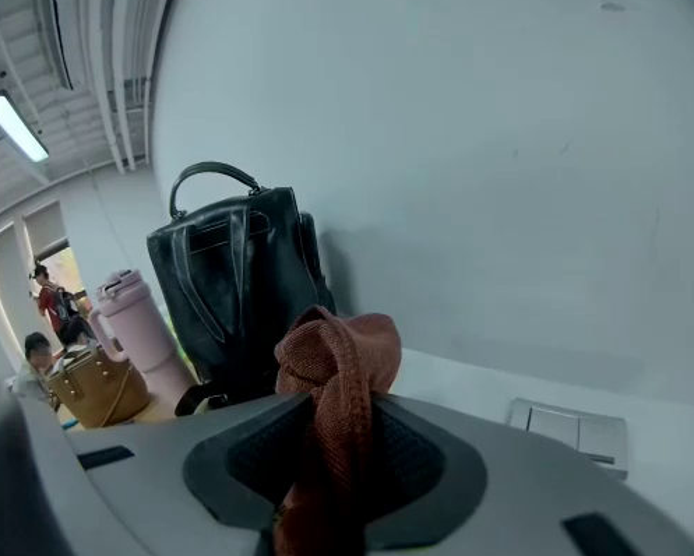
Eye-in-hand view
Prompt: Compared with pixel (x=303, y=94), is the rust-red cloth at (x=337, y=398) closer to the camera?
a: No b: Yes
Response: b

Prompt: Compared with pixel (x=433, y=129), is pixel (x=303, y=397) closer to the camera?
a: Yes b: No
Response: a

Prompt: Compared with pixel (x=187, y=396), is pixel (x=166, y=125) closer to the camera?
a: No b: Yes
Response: a

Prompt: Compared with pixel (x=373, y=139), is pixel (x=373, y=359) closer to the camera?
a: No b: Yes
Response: b

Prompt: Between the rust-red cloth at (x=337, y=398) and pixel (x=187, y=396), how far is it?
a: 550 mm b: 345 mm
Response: b

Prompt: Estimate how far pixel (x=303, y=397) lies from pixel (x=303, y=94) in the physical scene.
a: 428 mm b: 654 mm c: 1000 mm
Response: a

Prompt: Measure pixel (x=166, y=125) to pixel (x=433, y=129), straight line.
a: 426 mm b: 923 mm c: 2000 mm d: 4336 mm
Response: c

